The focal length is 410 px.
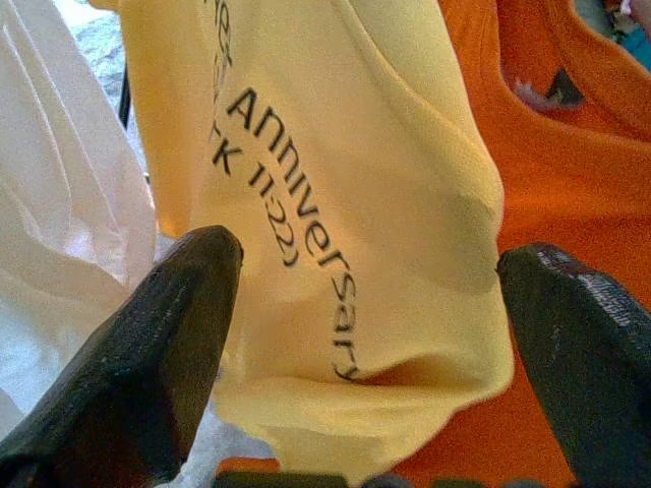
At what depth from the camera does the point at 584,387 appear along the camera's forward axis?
0.231ft

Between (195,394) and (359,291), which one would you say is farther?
(359,291)

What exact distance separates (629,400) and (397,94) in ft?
0.255

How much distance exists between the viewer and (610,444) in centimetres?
6.5

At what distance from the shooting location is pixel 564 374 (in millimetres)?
76

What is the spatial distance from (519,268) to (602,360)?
29 mm

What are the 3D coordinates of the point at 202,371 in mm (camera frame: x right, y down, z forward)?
(-22, 24, 76)

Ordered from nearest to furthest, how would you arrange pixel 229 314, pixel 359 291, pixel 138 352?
pixel 138 352 < pixel 229 314 < pixel 359 291

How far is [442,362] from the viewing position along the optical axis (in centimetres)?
12.5

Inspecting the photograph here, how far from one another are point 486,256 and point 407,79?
48mm

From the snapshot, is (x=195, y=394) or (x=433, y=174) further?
(x=433, y=174)

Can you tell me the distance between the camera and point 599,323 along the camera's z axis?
6.7 centimetres

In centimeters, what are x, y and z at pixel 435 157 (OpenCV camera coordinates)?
(2.8, -2.0, 10.0)

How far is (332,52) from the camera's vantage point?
114 mm

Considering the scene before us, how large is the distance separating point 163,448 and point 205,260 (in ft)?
0.109

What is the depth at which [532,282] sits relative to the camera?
87 millimetres

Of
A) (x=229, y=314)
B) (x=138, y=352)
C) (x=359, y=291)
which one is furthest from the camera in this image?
(x=359, y=291)

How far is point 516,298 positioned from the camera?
93 millimetres

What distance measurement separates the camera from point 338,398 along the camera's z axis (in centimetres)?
16.1

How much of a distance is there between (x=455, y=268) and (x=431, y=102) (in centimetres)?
4.3

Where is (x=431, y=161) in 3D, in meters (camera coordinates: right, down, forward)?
(0.027, -0.020, 0.101)

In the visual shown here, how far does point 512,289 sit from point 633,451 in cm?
3.8
